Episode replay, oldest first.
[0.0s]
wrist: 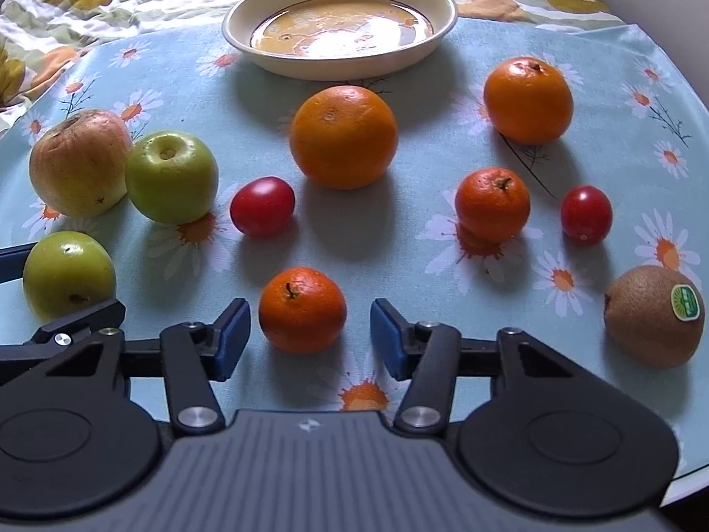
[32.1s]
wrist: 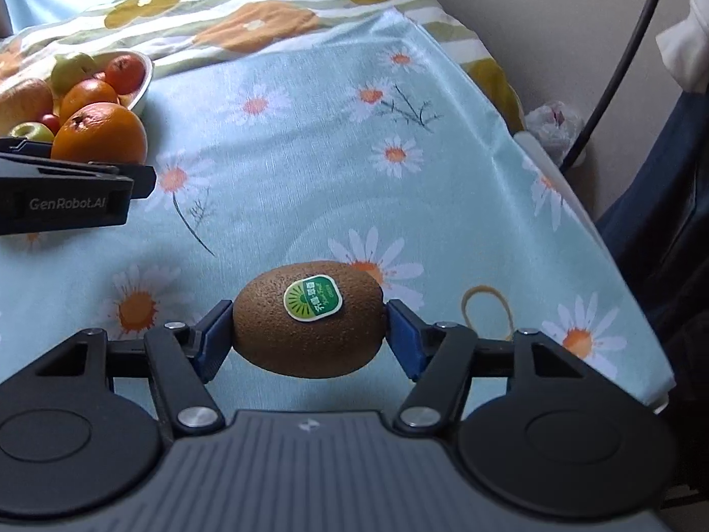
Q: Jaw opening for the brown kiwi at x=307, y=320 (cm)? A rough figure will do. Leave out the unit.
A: 5
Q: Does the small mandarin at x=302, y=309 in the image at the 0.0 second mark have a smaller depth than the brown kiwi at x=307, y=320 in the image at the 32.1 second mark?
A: no
